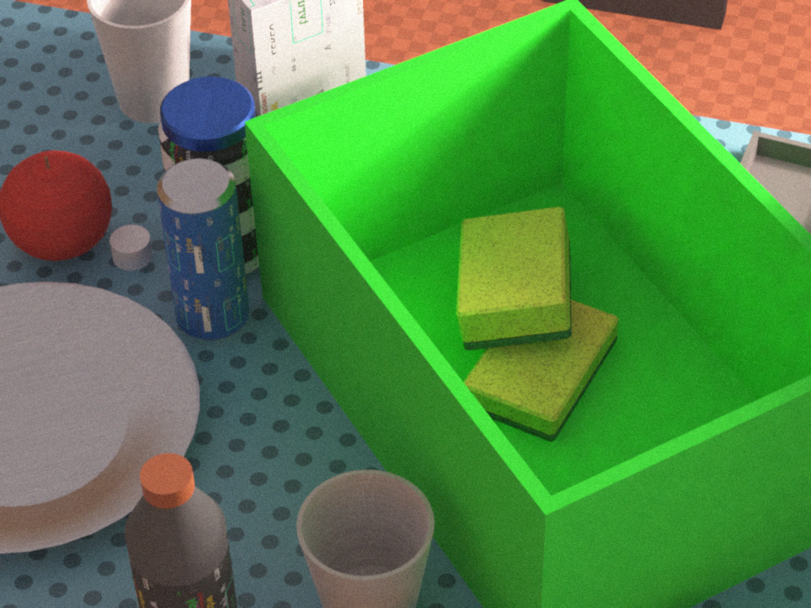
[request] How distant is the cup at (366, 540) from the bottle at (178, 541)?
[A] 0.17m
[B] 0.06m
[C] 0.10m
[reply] [A] 0.17m
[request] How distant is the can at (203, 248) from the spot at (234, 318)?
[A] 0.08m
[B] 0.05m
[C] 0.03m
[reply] [A] 0.08m
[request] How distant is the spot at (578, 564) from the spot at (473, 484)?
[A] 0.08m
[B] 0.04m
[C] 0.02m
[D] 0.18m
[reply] [A] 0.08m
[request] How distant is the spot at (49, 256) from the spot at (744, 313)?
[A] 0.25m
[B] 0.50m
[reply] [B] 0.50m
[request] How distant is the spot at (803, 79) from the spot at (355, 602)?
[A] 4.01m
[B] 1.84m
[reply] [B] 1.84m
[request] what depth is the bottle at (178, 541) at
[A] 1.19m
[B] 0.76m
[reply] [A] 1.19m
